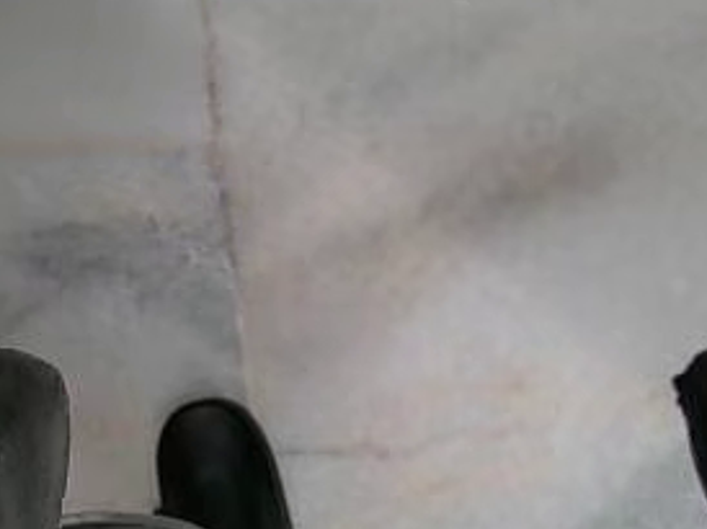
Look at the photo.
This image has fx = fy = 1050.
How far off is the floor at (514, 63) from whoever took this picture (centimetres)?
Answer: 61.1
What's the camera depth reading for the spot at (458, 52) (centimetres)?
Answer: 60.8
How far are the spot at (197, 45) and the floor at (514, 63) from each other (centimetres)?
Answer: 18.3
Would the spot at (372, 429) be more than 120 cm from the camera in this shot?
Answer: No.
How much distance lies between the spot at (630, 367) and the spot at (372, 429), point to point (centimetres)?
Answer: 15.3
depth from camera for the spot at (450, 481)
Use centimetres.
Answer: 61.0
